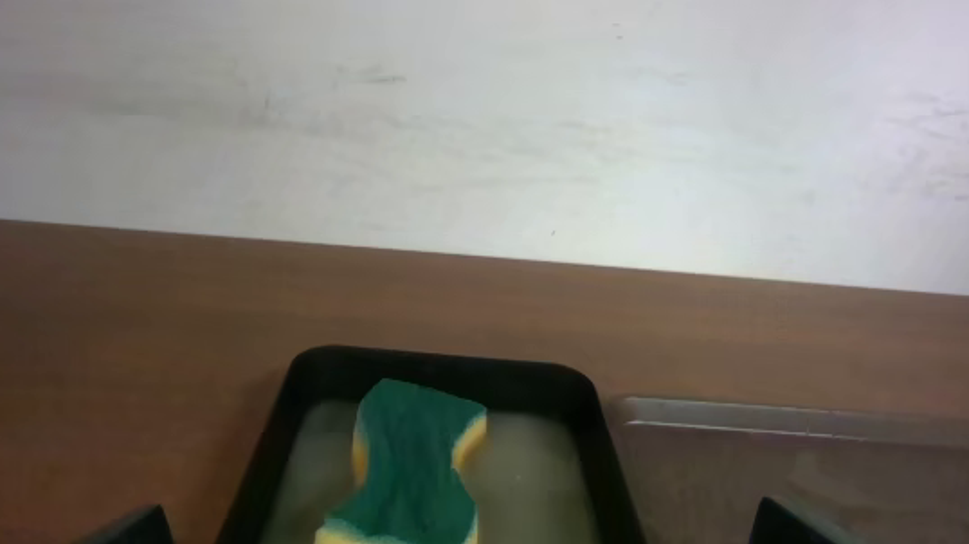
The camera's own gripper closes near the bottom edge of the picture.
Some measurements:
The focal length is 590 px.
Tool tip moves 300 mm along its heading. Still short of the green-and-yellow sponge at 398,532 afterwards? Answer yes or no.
No.
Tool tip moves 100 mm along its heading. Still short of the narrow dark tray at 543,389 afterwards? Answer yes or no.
Yes.
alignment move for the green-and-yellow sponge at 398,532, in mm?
Left 30 mm, down 125 mm.
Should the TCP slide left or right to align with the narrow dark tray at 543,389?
Right.
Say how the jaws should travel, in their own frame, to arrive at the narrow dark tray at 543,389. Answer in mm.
Right 49 mm, down 131 mm, forward 249 mm.
